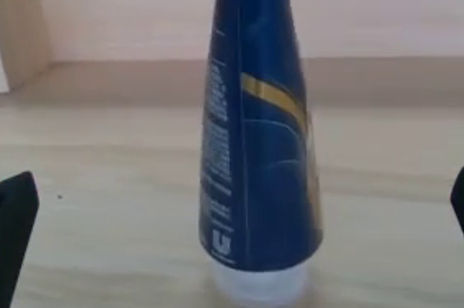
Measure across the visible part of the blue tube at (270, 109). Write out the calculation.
Physical size ~ 3.6 cm
Edges: (204, 109), (307, 109)
Size in the image = 307 - 204 = 103 px
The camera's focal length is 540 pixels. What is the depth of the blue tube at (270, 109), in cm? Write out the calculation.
Depth = focal length * physical size / size in the image = 540 * 3.6 / 103 = 18.9 cm
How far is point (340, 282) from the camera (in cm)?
26.3
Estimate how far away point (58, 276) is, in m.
0.283
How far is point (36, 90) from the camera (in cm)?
52.9
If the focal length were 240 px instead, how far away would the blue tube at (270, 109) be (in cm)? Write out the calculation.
Depth = focal length * physical size / size in the image = 240 * 3.6 / 103 = 8.4 cm
